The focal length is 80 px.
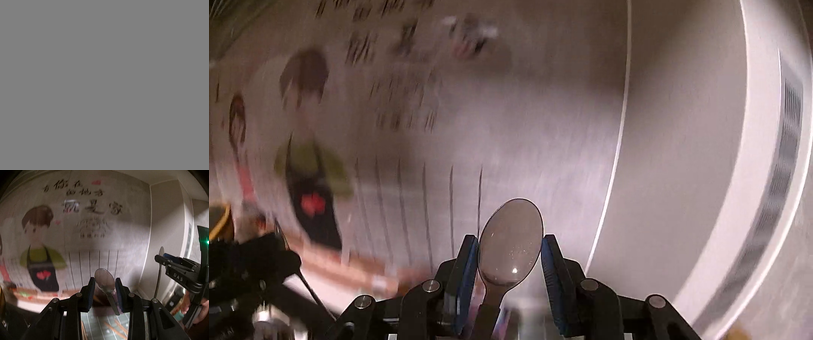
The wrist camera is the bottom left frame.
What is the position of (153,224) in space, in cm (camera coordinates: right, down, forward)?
(24.6, -17.3, 32.4)

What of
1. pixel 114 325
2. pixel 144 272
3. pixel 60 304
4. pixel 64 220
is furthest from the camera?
pixel 144 272

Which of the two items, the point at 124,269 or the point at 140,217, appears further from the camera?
the point at 124,269

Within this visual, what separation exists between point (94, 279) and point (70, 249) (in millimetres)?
215

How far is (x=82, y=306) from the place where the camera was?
0.065 metres

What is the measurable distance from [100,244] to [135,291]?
381mm

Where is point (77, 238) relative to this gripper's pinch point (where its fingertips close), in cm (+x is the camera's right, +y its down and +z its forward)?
(-9.9, -10.9, 14.7)

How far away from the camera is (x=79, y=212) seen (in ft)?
0.796

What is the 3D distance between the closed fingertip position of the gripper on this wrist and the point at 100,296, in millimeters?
276

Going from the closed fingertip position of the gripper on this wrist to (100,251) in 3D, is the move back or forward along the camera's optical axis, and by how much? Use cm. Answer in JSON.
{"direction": "forward", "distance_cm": 19.3}

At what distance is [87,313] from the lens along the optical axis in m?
0.344

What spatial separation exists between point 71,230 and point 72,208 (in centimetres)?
8.6

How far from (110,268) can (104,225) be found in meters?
0.190

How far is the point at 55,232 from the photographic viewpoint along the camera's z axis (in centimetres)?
24.4

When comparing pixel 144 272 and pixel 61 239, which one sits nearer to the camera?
pixel 61 239

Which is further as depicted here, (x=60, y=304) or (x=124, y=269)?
(x=124, y=269)

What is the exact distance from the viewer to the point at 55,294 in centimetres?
33.7

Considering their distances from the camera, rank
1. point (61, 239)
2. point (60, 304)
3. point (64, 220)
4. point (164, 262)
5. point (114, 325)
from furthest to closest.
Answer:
1. point (114, 325)
2. point (61, 239)
3. point (64, 220)
4. point (164, 262)
5. point (60, 304)

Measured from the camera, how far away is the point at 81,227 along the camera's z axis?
0.267m

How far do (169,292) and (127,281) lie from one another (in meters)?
0.258

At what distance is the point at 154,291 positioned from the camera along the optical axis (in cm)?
34.5

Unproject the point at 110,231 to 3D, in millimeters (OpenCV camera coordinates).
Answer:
(23, -104, 304)

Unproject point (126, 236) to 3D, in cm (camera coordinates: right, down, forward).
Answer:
(9.1, -9.4, 33.0)

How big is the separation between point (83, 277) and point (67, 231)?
209mm

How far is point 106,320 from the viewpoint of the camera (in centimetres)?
31.3

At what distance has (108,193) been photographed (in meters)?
0.239

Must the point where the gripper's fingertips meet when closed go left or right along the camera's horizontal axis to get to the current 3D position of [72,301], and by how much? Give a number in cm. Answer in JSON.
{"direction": "left", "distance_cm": 3.1}
